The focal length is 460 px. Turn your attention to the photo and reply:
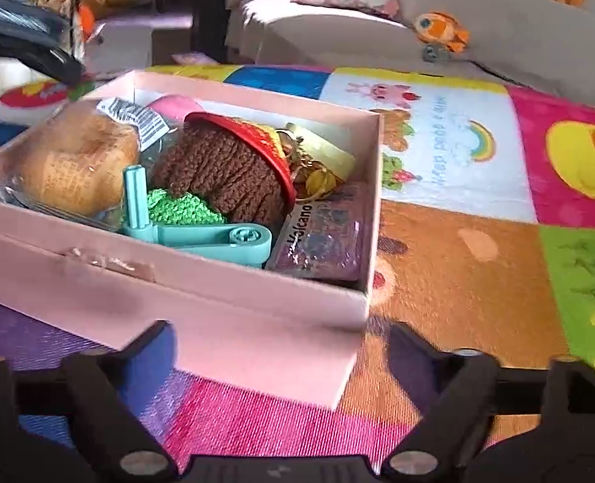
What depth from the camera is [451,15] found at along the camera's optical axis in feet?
4.578

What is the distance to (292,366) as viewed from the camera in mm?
176

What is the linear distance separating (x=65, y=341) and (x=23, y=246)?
0.174 feet

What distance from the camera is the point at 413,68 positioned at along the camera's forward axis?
110.1 cm

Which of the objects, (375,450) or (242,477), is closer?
(242,477)

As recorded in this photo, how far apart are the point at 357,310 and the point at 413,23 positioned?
5.707 ft

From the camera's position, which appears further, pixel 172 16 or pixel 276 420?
pixel 172 16

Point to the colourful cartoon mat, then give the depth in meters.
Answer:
(486, 260), 0.291 meters

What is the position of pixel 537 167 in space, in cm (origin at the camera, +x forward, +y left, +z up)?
(37.0, -21.8, 6.4)

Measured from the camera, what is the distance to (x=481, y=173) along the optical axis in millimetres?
364

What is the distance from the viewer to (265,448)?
170 mm

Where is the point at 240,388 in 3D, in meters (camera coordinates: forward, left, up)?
(0.192, 0.025, -0.065)

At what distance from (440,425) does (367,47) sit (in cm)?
127.7

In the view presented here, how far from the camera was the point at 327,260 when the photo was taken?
0.592 ft

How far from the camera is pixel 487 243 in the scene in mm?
305

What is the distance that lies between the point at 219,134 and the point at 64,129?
76 millimetres

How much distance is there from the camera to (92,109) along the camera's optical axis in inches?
8.09

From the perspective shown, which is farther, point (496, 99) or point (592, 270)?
point (496, 99)
